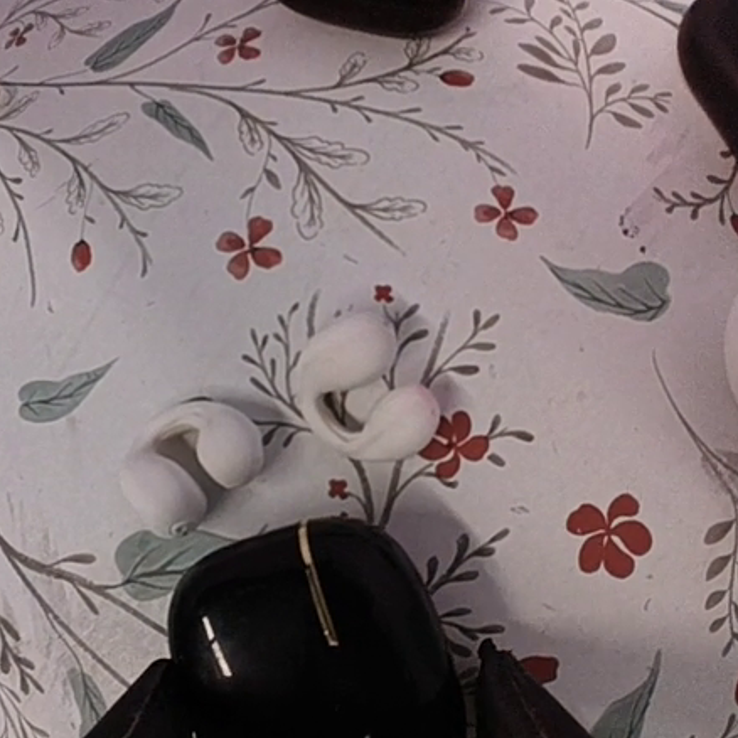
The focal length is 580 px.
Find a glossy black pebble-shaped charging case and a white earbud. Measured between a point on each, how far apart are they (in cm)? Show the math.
Glossy black pebble-shaped charging case: at (312, 659), depth ~ 8.3 cm
White earbud: at (346, 359), depth ~ 10.1 cm
Difference in the image plane ~ 4.8 cm
Depth difference = 10.1 - 8.3 = 1.8 cm
Total distance = sqrt(difference in the image plane**2 + depth difference**2) = sqrt(4.8**2 + 1.8**2) = 5.1 cm
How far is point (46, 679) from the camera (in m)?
0.106
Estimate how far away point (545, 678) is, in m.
0.093
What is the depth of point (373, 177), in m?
0.118
